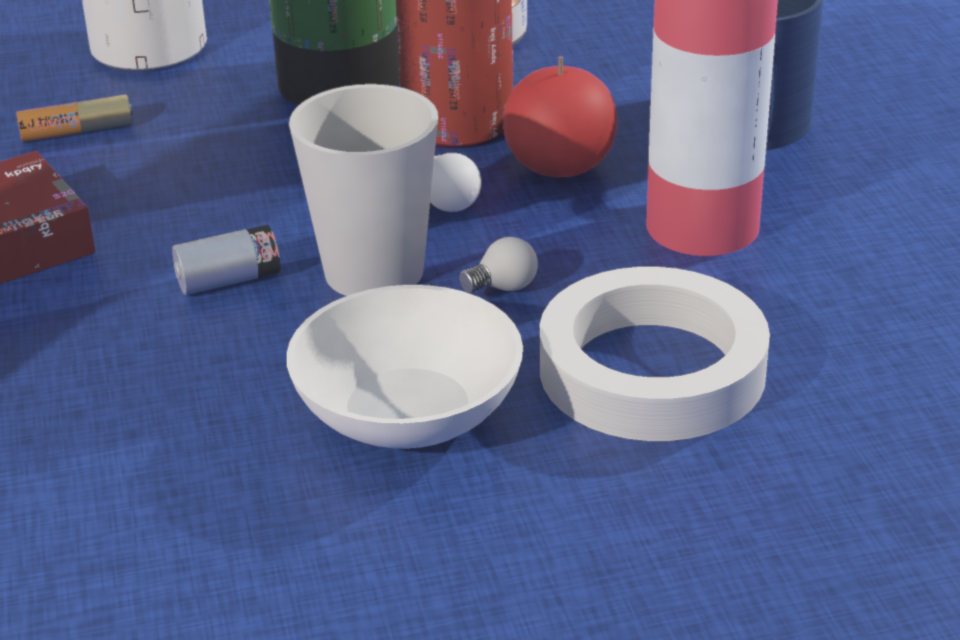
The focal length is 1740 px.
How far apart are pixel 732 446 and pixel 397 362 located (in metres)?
0.164

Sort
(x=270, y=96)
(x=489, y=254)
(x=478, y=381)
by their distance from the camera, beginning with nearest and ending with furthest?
(x=478, y=381), (x=489, y=254), (x=270, y=96)

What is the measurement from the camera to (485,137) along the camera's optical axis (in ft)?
3.297

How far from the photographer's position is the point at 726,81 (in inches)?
33.52

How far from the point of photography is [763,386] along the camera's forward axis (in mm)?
811

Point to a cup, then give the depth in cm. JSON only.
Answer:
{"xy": [367, 188], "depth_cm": 83.6}

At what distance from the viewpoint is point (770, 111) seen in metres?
0.944

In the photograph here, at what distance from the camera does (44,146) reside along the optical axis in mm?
1022

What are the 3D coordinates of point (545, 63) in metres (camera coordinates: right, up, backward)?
(0.041, 0.162, -1.096)

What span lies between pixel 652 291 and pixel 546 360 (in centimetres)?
7.6

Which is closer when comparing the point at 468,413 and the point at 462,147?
the point at 468,413

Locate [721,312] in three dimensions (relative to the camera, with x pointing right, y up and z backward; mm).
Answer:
(115, 4, -829)

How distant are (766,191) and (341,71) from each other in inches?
10.38

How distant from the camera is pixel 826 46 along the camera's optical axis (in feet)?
3.632

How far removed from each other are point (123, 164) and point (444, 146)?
18.5 cm

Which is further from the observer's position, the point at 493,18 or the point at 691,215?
the point at 493,18

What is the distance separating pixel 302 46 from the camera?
1031 mm

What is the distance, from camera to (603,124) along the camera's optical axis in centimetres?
94.9

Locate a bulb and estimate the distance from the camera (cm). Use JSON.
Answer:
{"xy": [454, 182], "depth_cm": 93.0}
